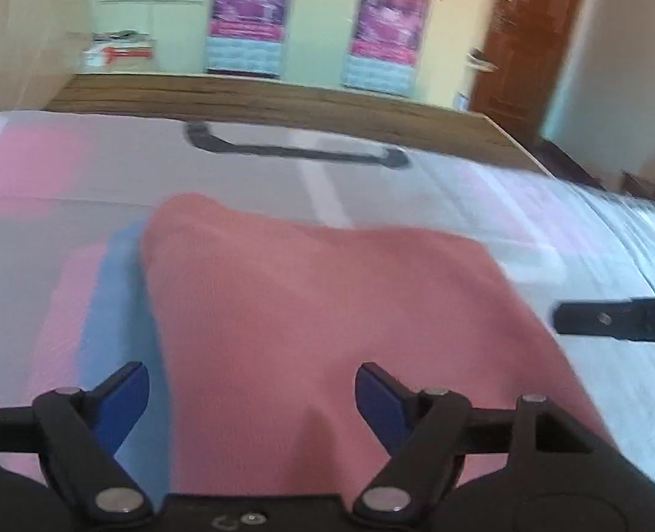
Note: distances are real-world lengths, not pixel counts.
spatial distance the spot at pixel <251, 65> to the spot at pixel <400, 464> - 2.40 m.
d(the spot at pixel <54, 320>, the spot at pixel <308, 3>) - 2.27 m.
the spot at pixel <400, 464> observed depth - 0.07 m.
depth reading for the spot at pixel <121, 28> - 1.88 m.
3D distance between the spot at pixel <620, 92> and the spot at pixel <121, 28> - 3.28 m.
